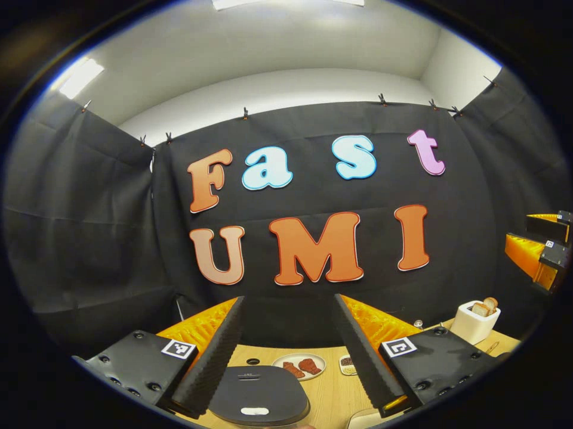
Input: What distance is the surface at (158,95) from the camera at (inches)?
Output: Around 60.8 inches.
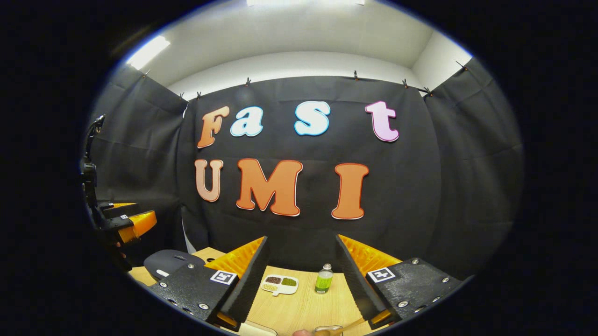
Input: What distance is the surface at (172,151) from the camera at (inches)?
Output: Around 31.0 inches.
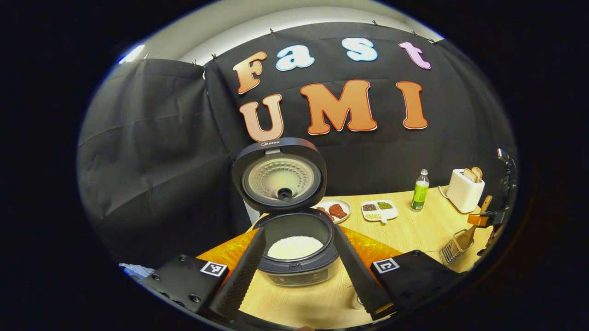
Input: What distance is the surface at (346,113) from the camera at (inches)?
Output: Around 25.3 inches.
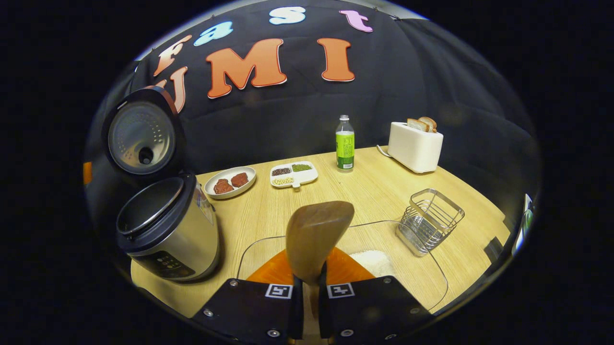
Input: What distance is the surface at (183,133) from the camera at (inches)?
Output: Around 21.2 inches.
